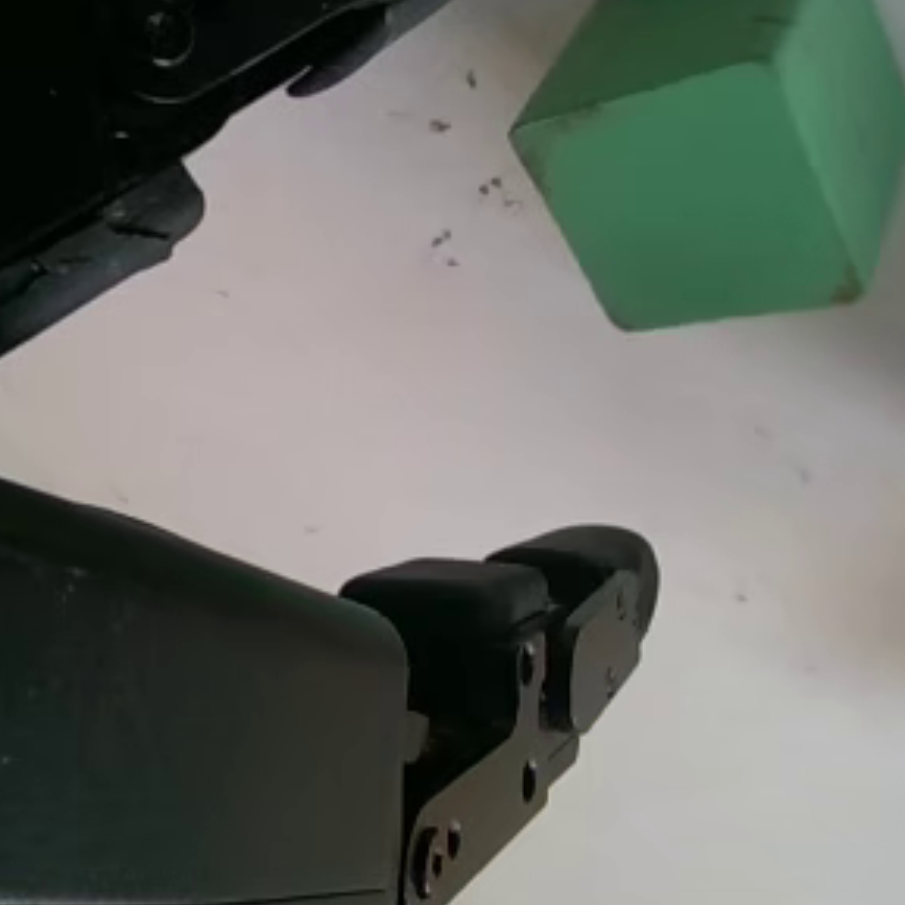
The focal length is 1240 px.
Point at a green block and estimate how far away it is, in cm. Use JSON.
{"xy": [712, 142], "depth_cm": 19.4}
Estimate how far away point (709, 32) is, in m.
0.198
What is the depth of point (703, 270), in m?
0.211
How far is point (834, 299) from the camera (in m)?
0.201
